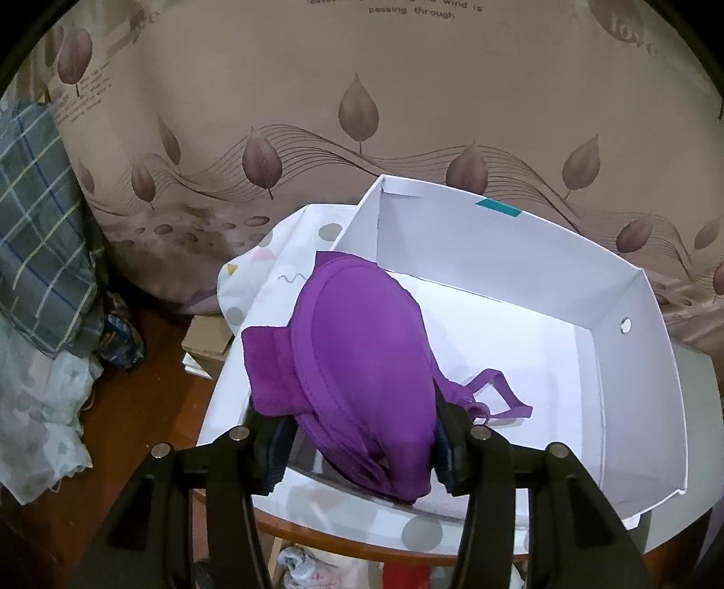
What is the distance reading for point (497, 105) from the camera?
22.4 centimetres

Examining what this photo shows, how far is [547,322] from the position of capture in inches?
10.47

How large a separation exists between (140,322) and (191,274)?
51.8cm

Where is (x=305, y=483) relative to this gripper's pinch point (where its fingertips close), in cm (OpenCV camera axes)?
(-4.1, 9.6, 4.4)

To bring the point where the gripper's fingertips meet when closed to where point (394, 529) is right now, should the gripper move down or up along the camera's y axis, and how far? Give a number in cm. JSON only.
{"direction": "down", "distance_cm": 12.6}

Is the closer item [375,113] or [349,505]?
[349,505]

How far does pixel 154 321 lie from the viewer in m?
0.815

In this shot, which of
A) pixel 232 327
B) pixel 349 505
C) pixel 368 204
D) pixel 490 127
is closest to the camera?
pixel 349 505

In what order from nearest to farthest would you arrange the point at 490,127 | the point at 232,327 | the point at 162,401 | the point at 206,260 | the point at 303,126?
the point at 490,127
the point at 303,126
the point at 232,327
the point at 206,260
the point at 162,401

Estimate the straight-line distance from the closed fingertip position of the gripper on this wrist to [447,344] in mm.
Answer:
148

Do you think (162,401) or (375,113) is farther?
(162,401)

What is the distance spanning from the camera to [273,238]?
393 millimetres

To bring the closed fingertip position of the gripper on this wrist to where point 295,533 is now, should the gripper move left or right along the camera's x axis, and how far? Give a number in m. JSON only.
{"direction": "left", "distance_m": 0.049}

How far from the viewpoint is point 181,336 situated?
0.789 metres

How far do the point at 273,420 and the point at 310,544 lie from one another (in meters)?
0.159

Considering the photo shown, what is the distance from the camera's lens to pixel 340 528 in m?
0.155

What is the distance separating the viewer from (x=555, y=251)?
8.36 inches

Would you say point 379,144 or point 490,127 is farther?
point 379,144

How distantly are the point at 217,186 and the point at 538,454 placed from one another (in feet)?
1.570

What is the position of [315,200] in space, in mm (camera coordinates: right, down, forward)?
(-71, -166, 409)

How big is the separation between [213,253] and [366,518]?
0.530 metres

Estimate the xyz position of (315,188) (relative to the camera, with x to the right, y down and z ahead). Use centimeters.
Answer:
(-6.9, -18.0, 39.3)

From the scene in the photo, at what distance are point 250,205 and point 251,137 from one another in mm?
122

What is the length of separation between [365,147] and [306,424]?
0.346m

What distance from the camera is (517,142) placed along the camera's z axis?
0.831 ft

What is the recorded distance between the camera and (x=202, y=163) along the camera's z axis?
33.2cm

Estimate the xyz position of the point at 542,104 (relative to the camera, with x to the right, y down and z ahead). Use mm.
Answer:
(201, -224, 198)
